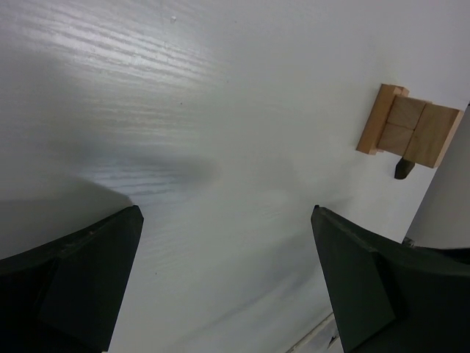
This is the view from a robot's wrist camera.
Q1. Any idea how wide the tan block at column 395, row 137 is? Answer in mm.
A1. ~28 mm

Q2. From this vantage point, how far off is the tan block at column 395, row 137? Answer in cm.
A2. ~31.0 cm

